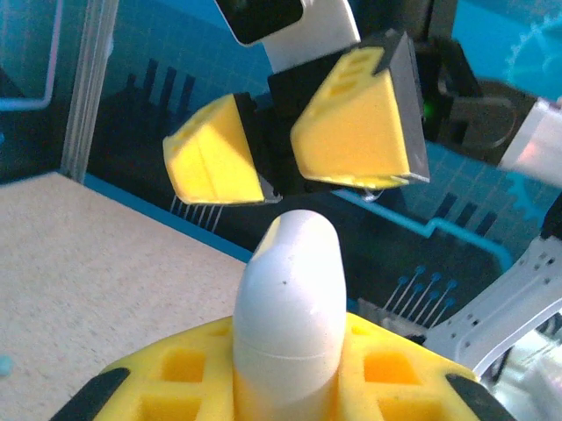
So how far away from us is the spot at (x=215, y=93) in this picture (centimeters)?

69.4

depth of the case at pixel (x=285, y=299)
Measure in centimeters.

5.7

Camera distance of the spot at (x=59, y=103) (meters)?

0.698

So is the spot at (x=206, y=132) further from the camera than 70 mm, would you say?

Yep

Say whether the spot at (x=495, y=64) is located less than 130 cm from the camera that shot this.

Yep

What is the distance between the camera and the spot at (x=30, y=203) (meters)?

0.617

